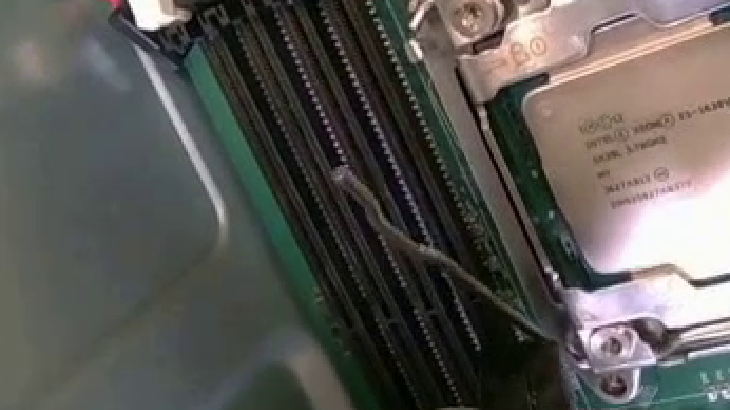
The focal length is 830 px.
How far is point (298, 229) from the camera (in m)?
0.18
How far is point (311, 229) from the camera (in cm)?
18.0
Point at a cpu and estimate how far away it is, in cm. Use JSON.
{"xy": [697, 151], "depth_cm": 14.3}
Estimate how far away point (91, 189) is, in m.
0.15
